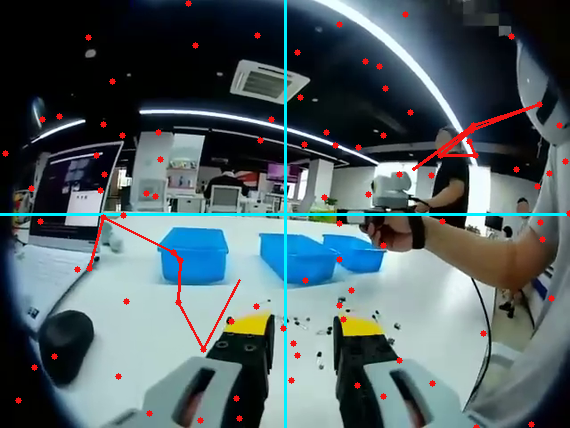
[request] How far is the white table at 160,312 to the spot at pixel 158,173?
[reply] Around 464cm
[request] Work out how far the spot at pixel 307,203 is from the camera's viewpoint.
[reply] Around 277cm
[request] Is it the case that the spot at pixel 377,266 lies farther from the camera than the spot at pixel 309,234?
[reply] No
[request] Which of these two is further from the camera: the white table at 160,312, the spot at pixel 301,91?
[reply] The spot at pixel 301,91
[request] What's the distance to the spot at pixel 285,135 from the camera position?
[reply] Around 436cm
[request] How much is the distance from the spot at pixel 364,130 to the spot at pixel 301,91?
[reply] Around 176cm
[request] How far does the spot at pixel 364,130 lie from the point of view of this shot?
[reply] Around 338cm
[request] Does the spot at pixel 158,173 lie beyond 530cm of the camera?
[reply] No
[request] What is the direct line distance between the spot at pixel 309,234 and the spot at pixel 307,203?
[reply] Around 200cm
